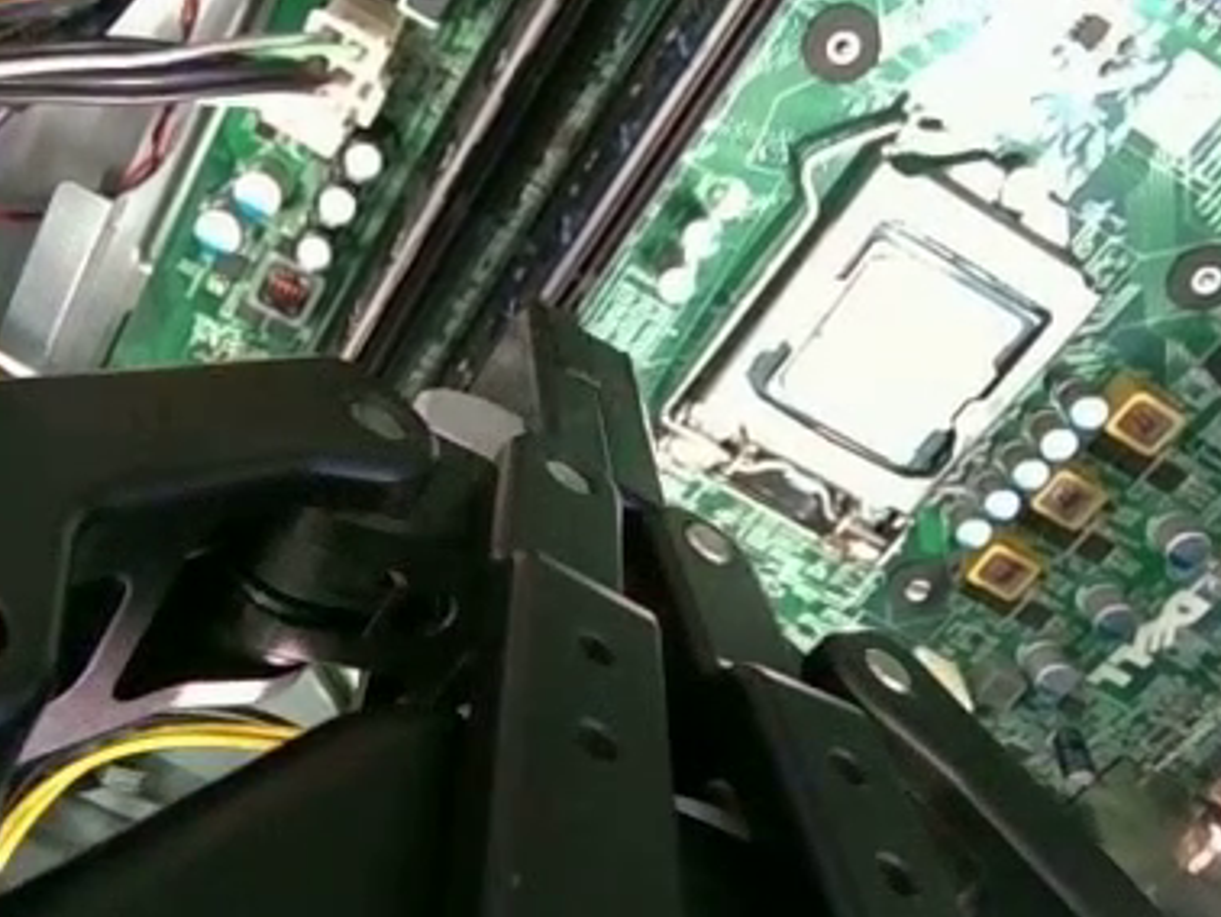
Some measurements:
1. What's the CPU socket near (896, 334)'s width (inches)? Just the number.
2.2
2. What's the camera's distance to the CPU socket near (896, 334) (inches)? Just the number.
8.6
